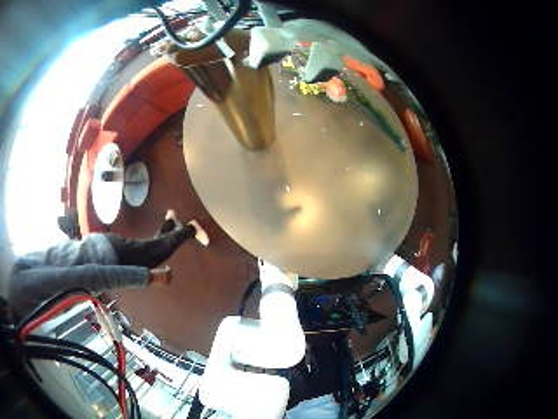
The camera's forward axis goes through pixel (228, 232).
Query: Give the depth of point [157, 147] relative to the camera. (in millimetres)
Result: 1319mm
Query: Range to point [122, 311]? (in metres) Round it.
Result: 2.61m
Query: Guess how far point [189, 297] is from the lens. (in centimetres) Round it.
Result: 156cm
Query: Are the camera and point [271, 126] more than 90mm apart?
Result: yes
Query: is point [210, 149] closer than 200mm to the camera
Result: no
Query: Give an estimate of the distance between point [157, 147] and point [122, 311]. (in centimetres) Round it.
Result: 400cm
